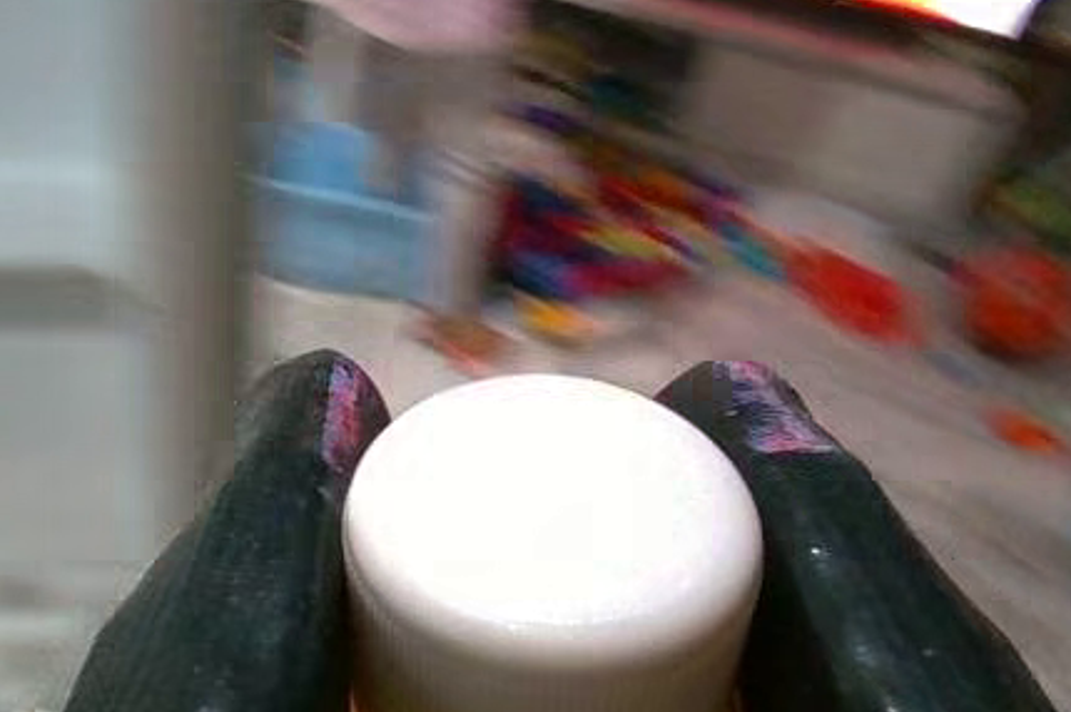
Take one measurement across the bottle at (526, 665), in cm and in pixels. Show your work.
Physical size ≈ 2.5 cm
Opposite edges: (356, 665), (735, 667)
Apparent size = √((735 − 356)² + (667 − 665)²) = 379 px
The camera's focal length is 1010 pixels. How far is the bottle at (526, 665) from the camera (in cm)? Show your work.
Distance = focal length × physical size / apparent size = 1010 × 2.5 / 379 = 6.7 cm
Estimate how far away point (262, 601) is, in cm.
6.1
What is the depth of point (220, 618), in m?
0.06
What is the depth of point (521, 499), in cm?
6.9
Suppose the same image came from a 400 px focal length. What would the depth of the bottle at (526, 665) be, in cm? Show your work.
Distance = focal length × physical size / apparent size = 400 × 2.5 / 379 = 2.6 cm
